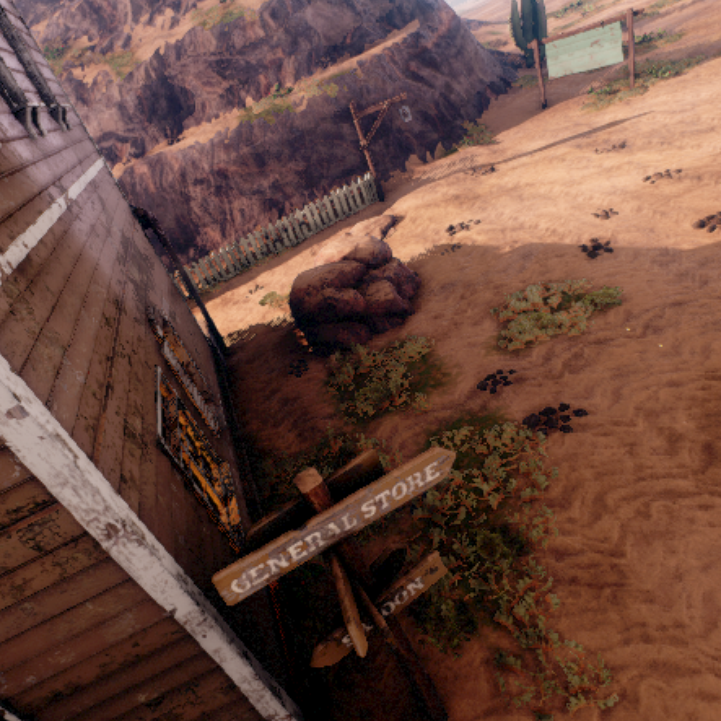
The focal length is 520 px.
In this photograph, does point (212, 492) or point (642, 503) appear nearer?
point (212, 492)

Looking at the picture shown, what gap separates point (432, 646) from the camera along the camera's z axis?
209 inches

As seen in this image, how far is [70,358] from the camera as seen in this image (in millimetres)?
3134

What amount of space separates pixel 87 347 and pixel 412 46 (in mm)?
22263

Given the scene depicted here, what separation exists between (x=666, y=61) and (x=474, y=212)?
10.9 metres

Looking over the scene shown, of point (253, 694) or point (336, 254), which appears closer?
point (253, 694)

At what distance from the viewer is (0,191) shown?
3.37 metres

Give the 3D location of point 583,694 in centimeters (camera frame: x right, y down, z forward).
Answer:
(193, 293, 462)

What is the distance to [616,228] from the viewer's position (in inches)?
445

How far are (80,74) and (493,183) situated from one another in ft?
66.4

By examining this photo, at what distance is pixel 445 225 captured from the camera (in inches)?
573

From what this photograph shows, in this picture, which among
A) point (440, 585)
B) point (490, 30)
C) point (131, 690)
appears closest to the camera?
point (131, 690)

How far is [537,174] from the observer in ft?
50.0

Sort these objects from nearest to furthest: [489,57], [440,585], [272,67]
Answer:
[440,585]
[272,67]
[489,57]

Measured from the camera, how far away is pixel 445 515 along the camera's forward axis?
6667mm

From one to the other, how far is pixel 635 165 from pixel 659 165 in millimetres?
555

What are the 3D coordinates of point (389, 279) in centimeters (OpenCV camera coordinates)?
(56, -170, 1141)

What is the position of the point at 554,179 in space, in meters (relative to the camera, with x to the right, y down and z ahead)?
(4.93, -4.64, 14.55)

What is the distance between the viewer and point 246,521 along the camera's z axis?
5833 mm

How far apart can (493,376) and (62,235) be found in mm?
6504

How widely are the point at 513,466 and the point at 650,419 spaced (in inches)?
71.0

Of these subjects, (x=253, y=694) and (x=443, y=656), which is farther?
(x=443, y=656)

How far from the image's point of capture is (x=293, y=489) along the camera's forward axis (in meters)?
7.85
